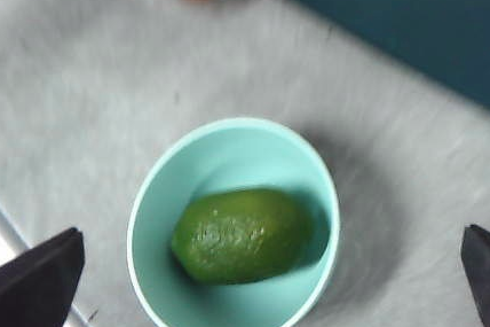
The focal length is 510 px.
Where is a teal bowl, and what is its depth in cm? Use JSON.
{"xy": [155, 224], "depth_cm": 29.4}
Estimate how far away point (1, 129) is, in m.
0.434
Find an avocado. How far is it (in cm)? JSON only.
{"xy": [242, 234], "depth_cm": 26.8}
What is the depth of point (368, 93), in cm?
33.2
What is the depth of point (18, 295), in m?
0.096
